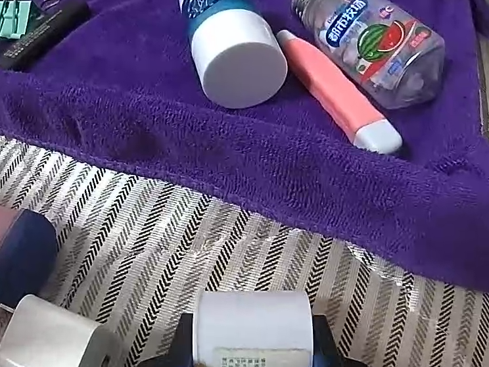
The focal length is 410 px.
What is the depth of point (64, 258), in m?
0.139
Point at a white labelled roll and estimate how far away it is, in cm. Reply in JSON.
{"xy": [252, 323], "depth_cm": 10.0}
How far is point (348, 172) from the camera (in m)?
0.115
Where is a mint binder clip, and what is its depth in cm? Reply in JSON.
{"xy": [9, 17], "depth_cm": 20.5}
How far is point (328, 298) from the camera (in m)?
0.131
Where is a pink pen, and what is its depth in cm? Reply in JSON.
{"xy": [338, 93], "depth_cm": 15.9}
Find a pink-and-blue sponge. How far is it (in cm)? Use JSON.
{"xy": [9, 250], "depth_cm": 11.9}
